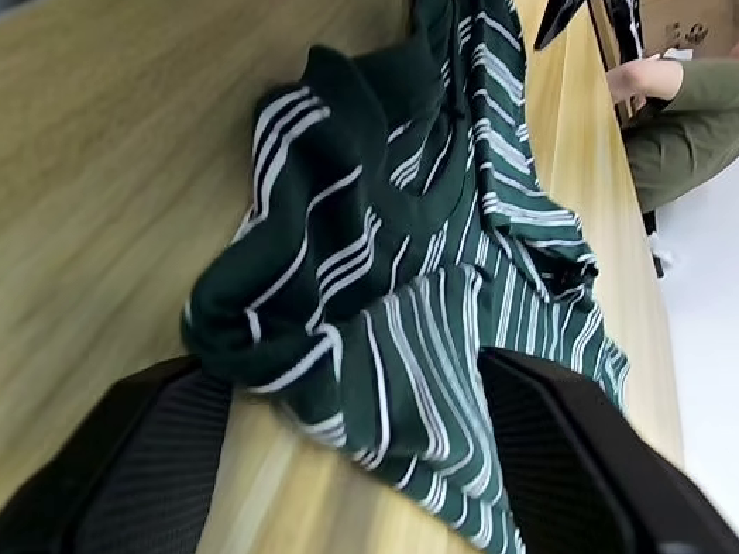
Prompt: For this image, is the camera closer to the point at [530, 185] or not, when compared with the point at [59, 388]? True or false?
Response: False.

Prompt: which one is more distant the point at [65, 401] or the point at [167, 267]
Response: The point at [167, 267].

Prompt: Range to the point at [54, 337]?
Response: Roughly 7.5 cm.

Prompt: I'd like the distance from the camera to the point at [78, 219].
Response: Roughly 8.4 cm.

Prompt: how about the point at [609, 416], is it farther than 10 cm from the camera
True or false?
Response: False.

Prompt: what is distance between the point at [78, 219] and the point at [54, 337]
Response: Roughly 2.4 cm.

Prompt: Can you measure the point at [59, 388] to the point at [609, 416]?
Response: Roughly 9.2 cm.

